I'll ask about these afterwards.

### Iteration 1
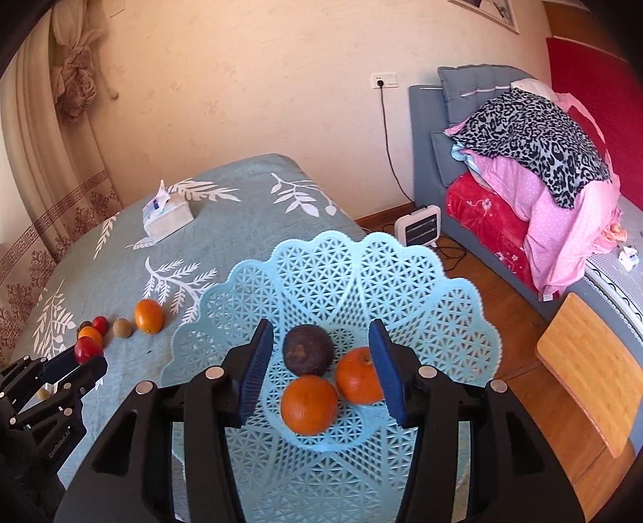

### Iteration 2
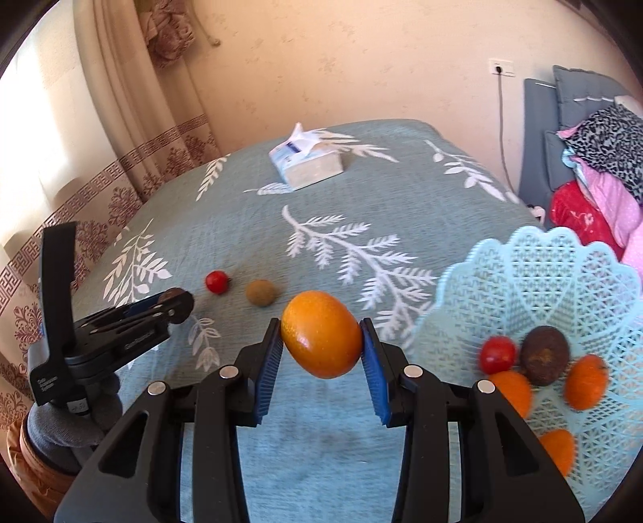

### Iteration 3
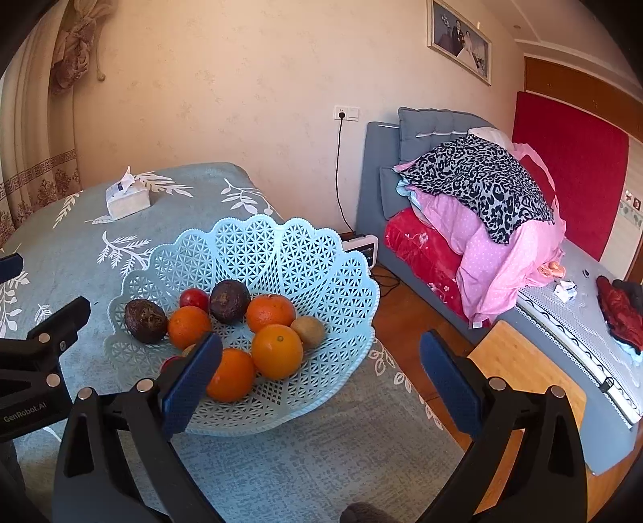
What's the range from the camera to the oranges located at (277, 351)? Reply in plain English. The depth at the oranges located at (277, 351) is 14.7 cm.
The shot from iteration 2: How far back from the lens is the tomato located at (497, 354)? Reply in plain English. The depth at the tomato located at (497, 354) is 11.9 cm.
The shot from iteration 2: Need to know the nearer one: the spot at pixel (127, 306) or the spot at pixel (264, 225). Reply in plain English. For the spot at pixel (127, 306) versus the spot at pixel (264, 225), closer to the camera is the spot at pixel (127, 306).
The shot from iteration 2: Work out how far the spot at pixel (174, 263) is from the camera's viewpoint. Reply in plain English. Measured from the camera, the spot at pixel (174, 263) is 33.1 cm away.
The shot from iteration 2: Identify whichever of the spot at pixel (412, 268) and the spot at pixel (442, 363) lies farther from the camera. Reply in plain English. Of the spot at pixel (412, 268) and the spot at pixel (442, 363), the one farther from the camera is the spot at pixel (412, 268).
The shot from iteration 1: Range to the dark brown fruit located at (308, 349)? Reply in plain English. The depth at the dark brown fruit located at (308, 349) is 16.2 cm.
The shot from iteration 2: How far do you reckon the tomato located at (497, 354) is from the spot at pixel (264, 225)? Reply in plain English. Measured point to point, the tomato located at (497, 354) and the spot at pixel (264, 225) are 30.6 cm apart.
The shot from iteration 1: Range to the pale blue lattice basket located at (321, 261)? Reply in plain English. From the lens, the pale blue lattice basket located at (321, 261) is about 21.4 cm away.
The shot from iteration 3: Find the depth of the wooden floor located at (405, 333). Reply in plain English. The image puts the wooden floor located at (405, 333) at a depth of 114.5 cm.
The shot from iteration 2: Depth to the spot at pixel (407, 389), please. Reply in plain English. The spot at pixel (407, 389) is at a depth of 7.1 cm.
